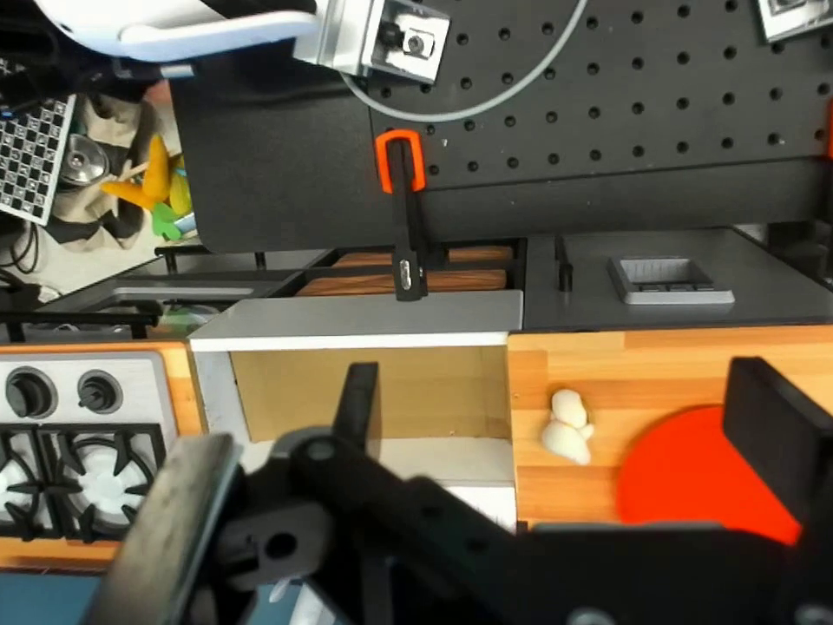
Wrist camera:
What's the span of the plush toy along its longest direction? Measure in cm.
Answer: approx. 6.4 cm
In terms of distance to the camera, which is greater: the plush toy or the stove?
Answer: the stove
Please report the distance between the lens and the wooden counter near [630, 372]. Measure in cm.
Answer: approx. 58.7 cm
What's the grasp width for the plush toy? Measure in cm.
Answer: approx. 4.3 cm
